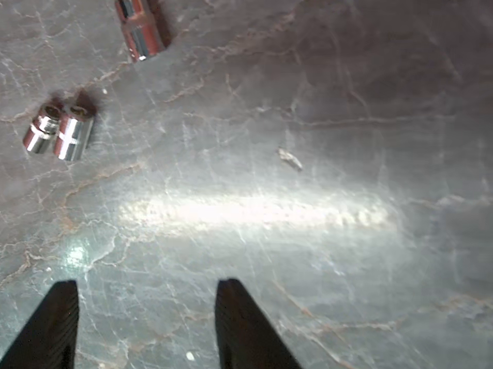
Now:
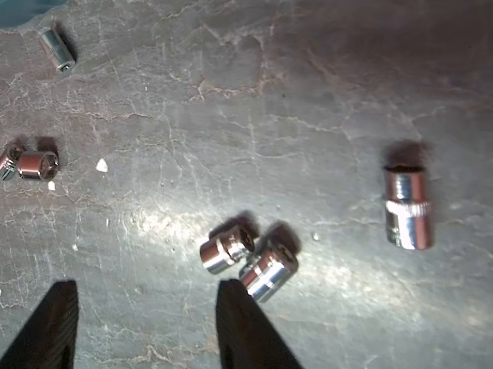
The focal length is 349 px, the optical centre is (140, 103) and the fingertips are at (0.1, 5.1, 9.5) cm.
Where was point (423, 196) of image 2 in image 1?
[140, 8]
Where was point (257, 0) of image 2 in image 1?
out of view
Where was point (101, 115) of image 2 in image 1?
out of view
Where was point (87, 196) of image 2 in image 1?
out of view
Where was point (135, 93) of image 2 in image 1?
out of view
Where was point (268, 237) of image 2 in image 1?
[75, 108]
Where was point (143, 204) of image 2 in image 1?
out of view
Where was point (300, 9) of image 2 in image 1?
out of view
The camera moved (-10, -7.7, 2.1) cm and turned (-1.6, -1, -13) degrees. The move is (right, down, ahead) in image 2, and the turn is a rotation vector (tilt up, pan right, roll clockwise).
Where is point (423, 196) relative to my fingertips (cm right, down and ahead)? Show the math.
Same point in image 1: (140, 8)
Lens distortion: small
Without the rotation = (140, 8) rotated by (1.6, 1, 13) degrees = (169, 1)
Parallax in x = 169 − 423 = -254 px
Pixels from centre = 169 − 140 = 29 px
Depth = (focal length × move right − pixels from centre × move ahead) ÷ parallax = (349 × (-10) − 29 × 2.1) ÷ (-254) = (-3490 − 60.9) ÷ (-254) = -3550.9 ÷ (-254) = 14.0 cm
Right of the camera ≈ 11.4 cm
Down from the camera ≈ 3.5 cm
From the fingertips = (right, down, depth) − fingertips = (11.4, 3.5, 14.0) − (0.1, 5.1, 9.5) = (11.3, -1.6, 4.5) cm
Between the fingers? no
